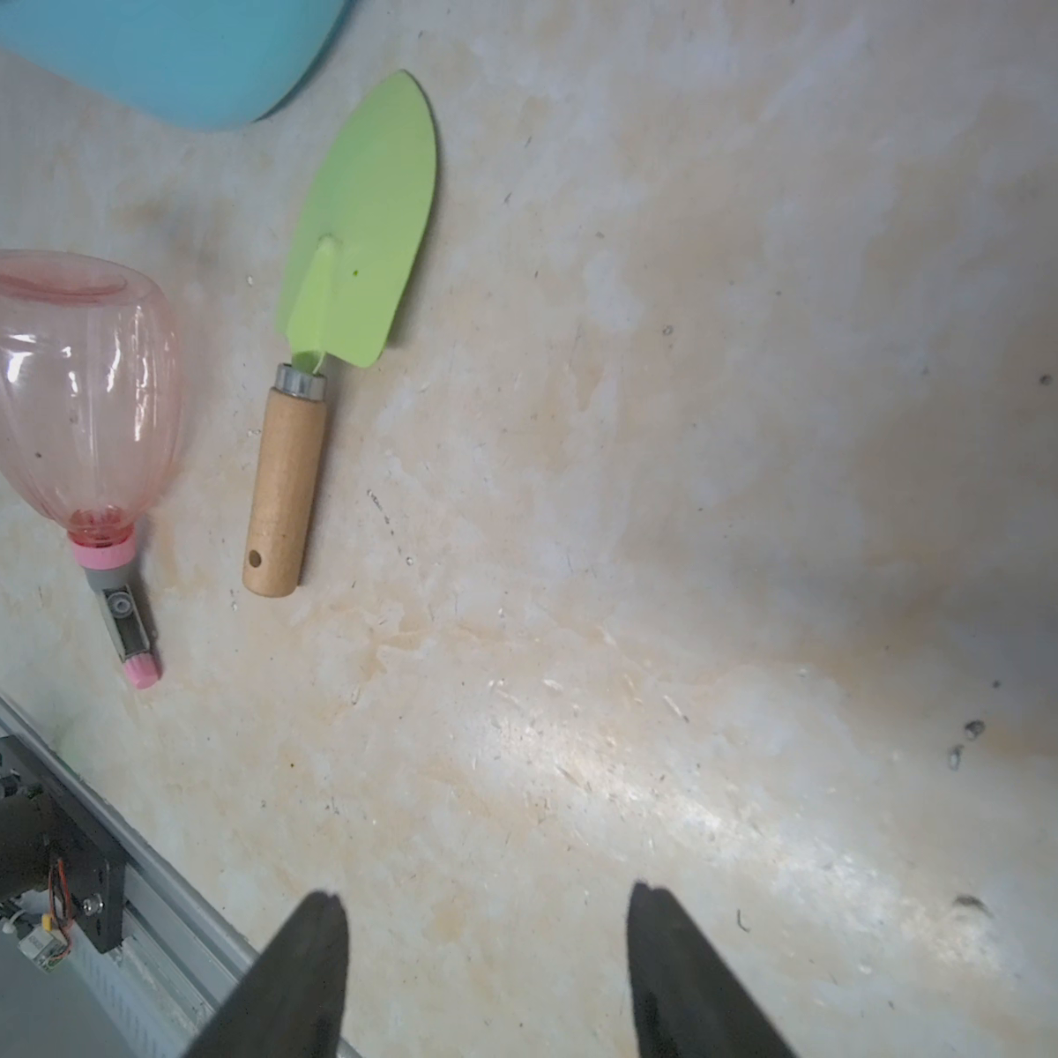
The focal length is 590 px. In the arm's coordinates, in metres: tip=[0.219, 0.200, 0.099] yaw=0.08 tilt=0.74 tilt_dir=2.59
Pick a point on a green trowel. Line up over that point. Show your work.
Green trowel: at (369, 230)
Where the gripper would land: (674, 745)
Error right in the picture ≈ -0.107 m
Error up in the picture ≈ 0.153 m
Picture right, in the arm's axes = (cos(yaw), sin(yaw)) = (cos(0.08), sin(0.08)) = (0.997, 0.080)
Picture up, in the arm's axes = (-sin(yaw), cos(yaw)) = (-0.080, 0.997)
Move = error right × picture right + error up × picture up = -0.107 × (0.997, 0.080) + 0.153 × (-0.080, 0.997) = (-0.119, 0.144) m
Target = tip + move = (0.219, 0.200) + (-0.119, 0.144) = (0.100, 0.344) m
Distance to move = √((-0.119)² + 0.144²) = 0.187 m
Lined up before the move (within 0.02 m)? 0.187 ≥ 0.02, so no
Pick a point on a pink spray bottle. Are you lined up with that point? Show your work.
Pink spray bottle: at (64, 386)
Where the gripper would land: (674, 745)
Error right in the picture ≈ -0.227 m
Error up in the picture ≈ 0.107 m
Picture right, in the arm's axes = (cos(yaw), sin(yaw)) = (cos(0.08), sin(0.08)) = (0.997, 0.080)
Picture up, in the arm's axes = (-sin(yaw), cos(yaw)) = (-0.080, 0.997)
Move = error right × picture right + error up × picture up = -0.227 × (0.997, 0.080) + 0.107 × (-0.080, 0.997) = (-0.235, 0.089) m
Target = tip + move = (0.219, 0.200) + (-0.235, 0.089) = (-0.016, 0.289) m
Distance to move = √((-0.235)² + 0.089²) = 0.251 m
Lined up (within 0.02 m)? 0.251 ≥ 0.02, so no
